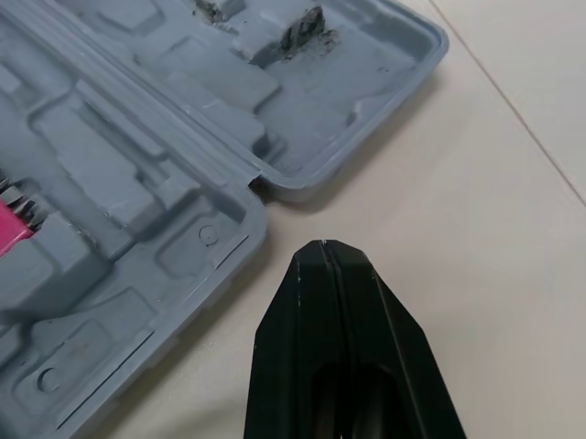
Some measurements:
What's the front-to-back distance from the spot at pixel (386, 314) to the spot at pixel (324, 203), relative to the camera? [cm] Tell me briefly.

Just about 8.1 cm.

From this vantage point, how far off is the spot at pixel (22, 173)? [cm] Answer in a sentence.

The depth is 14.1 cm.

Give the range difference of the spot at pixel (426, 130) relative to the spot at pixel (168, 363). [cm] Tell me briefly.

Roughly 4.5 cm farther from the camera.

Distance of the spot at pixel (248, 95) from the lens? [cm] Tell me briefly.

Roughly 16.5 cm.

